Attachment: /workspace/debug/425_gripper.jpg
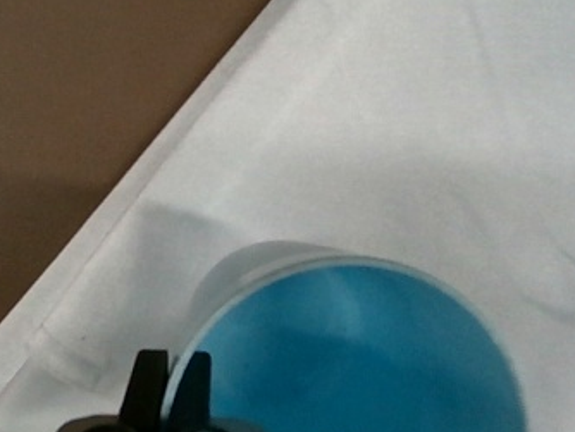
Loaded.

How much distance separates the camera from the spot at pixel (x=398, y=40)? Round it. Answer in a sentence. The camera's distance to the spot at pixel (x=398, y=40) comes out to 10 inches.
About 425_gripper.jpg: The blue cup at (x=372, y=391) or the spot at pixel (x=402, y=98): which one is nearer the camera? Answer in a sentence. Out of the blue cup at (x=372, y=391) and the spot at pixel (x=402, y=98), closest to the camera is the blue cup at (x=372, y=391).
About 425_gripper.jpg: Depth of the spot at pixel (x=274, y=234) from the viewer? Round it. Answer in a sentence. The distance between the lens and the spot at pixel (x=274, y=234) is 10 inches.
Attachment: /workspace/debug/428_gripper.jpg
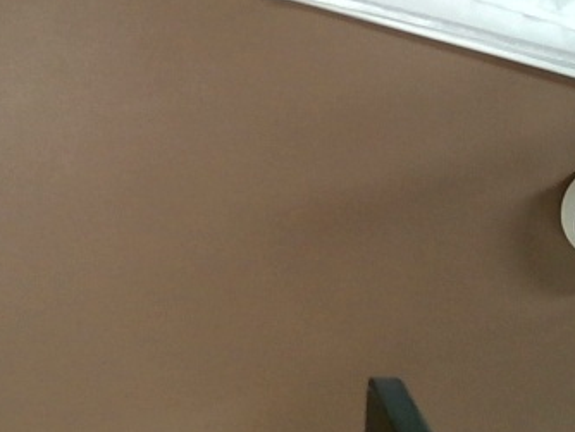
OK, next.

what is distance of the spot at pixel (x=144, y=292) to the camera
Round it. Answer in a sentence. The z-distance from the camera to the spot at pixel (x=144, y=292) is 23 inches.
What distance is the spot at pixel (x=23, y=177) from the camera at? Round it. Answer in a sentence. The spot at pixel (x=23, y=177) sits 21 inches from the camera.
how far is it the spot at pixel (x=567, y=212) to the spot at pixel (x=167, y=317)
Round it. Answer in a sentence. The distance separating the spot at pixel (x=567, y=212) and the spot at pixel (x=167, y=317) is roughly 14 inches.
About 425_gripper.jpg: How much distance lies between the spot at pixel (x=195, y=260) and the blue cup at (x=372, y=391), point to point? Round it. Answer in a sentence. Going straight from the spot at pixel (x=195, y=260) to the blue cup at (x=372, y=391) covers 3 inches.
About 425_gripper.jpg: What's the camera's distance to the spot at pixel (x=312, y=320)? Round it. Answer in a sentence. The depth at the spot at pixel (x=312, y=320) is 9 inches.
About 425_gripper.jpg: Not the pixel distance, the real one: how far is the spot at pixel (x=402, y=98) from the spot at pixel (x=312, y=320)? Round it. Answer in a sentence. The spot at pixel (x=312, y=320) lies at a distance from the spot at pixel (x=402, y=98) of about 4 inches.
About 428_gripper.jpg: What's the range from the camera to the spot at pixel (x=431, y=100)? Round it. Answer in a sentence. Measured from the camera, the spot at pixel (x=431, y=100) is 23 inches away.
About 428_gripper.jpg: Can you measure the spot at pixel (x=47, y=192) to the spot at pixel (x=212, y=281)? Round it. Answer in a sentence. The spot at pixel (x=212, y=281) lies at a distance from the spot at pixel (x=47, y=192) of about 6 inches.
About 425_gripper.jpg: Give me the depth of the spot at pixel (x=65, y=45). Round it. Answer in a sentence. The spot at pixel (x=65, y=45) has a depth from the camera of 9 inches.
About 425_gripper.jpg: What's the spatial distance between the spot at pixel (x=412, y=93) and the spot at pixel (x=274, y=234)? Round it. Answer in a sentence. The spot at pixel (x=412, y=93) and the spot at pixel (x=274, y=234) sit about 3 inches from each other.
